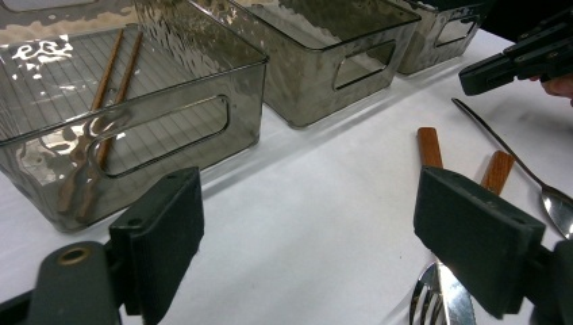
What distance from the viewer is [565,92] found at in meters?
0.267

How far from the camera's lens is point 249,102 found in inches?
8.08

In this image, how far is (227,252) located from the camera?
0.178 metres

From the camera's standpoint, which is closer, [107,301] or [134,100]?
[107,301]

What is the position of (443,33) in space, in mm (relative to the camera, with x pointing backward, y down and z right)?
(-337, -150, 183)

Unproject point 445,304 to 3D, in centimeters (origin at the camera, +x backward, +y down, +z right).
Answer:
(-17.0, 8.3, 9.3)

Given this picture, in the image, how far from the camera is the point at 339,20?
360mm

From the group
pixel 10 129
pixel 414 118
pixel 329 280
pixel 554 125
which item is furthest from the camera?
pixel 554 125

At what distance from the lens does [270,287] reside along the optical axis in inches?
6.58

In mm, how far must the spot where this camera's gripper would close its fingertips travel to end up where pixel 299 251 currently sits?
86

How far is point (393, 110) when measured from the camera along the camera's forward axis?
0.305 metres

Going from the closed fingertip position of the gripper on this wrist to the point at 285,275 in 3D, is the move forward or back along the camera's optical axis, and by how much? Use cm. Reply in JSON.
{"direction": "forward", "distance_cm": 5.9}

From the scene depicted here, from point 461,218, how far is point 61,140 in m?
0.163

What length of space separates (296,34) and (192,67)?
0.564ft

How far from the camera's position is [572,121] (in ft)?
1.092

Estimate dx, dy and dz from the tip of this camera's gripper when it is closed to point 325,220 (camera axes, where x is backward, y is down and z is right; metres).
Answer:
(-0.089, 0.032, 0.017)

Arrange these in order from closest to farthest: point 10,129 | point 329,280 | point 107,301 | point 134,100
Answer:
point 107,301, point 134,100, point 329,280, point 10,129

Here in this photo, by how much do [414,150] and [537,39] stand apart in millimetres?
151

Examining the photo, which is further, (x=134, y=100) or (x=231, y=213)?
(x=231, y=213)

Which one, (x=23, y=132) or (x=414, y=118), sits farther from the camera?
(x=414, y=118)

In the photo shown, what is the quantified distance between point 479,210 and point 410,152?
0.202m

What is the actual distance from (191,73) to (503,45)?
18.98 inches

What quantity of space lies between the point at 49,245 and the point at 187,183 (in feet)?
0.466

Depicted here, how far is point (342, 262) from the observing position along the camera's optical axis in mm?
183

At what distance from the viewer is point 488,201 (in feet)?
0.239

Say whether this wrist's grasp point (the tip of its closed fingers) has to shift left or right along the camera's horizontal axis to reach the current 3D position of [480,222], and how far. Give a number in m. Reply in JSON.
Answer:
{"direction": "right", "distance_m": 0.038}

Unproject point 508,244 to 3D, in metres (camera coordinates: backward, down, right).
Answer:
(-0.065, 0.018, 0.049)
